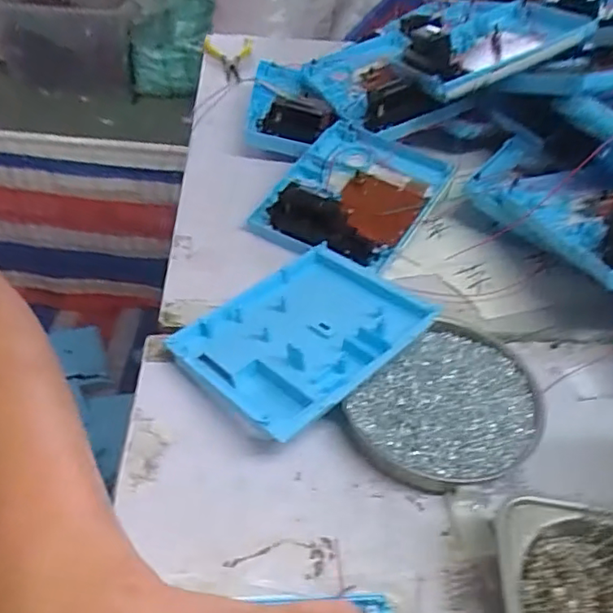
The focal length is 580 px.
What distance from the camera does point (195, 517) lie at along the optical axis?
0.337 metres

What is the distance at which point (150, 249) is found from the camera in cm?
123.2

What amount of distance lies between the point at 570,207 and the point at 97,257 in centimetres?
101.5

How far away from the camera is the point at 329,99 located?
25.48 inches

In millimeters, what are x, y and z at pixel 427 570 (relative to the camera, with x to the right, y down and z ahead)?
(69, 152, 324)

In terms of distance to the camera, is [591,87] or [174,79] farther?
[174,79]

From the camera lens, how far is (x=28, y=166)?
3.694ft

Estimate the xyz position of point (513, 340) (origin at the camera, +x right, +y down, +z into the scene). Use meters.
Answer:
(0.164, 0.027, 0.458)

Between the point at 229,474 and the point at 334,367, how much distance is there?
9.8cm

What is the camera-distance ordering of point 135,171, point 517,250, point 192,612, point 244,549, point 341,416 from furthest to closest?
1. point 135,171
2. point 517,250
3. point 341,416
4. point 244,549
5. point 192,612

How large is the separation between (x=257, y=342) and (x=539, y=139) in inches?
14.74

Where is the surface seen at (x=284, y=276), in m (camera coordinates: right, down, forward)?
(-0.017, -0.024, 0.467)

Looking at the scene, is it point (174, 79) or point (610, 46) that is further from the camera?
point (174, 79)

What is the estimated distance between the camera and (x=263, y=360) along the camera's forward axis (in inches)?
16.03

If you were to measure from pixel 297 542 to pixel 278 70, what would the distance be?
0.551m

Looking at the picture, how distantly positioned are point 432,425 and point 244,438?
126 millimetres

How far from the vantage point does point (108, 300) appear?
1.353 m

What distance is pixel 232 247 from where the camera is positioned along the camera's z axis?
514 millimetres

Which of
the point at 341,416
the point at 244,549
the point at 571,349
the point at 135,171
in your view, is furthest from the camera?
the point at 135,171

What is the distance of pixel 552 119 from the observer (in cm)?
56.8

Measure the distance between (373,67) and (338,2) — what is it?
4.911 ft

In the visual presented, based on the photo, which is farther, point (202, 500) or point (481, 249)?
point (481, 249)

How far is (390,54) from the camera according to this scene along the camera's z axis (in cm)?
68.2
